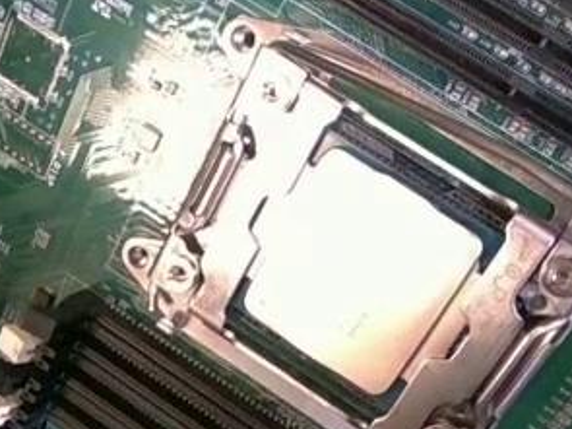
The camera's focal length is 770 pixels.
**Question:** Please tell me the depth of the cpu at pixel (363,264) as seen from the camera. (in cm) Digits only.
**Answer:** 15.8

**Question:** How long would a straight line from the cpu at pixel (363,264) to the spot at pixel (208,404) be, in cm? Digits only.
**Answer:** 5.5

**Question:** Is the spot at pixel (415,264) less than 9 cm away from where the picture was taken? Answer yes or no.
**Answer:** No.

